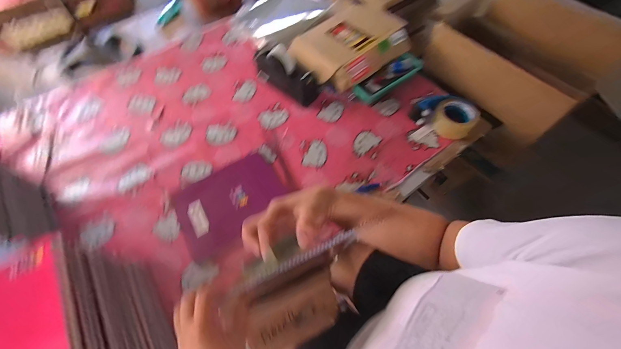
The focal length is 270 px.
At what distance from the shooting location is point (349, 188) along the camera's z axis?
65.8 centimetres

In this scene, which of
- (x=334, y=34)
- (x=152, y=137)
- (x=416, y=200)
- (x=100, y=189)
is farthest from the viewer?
(x=416, y=200)

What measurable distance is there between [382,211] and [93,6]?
8.337ft

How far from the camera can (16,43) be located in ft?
5.784

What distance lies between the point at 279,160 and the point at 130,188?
377 mm

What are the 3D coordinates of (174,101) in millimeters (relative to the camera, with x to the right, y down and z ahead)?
(-413, -222, 807)

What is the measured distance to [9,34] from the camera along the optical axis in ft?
5.807

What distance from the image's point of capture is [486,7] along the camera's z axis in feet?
3.025

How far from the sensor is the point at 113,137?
0.736m

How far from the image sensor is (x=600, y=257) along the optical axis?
0.652 ft

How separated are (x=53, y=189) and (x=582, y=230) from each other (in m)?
0.967

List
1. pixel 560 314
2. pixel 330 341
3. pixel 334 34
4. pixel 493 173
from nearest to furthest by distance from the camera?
pixel 560 314, pixel 330 341, pixel 334 34, pixel 493 173

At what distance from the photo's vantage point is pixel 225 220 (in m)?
0.618

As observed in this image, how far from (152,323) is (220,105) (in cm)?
57.0

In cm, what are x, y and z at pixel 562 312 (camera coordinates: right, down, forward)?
(18.8, 10.3, 19.9)

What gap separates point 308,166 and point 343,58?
0.336 meters

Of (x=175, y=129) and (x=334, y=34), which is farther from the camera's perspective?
(x=334, y=34)

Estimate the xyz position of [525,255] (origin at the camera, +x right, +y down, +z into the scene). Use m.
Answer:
(0.197, 0.074, 0.244)

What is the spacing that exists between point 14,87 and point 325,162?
5.055 feet

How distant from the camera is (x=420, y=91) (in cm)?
85.4

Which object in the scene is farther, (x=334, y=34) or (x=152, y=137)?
(x=334, y=34)

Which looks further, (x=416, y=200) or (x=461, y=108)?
(x=416, y=200)

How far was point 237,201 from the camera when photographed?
634 millimetres
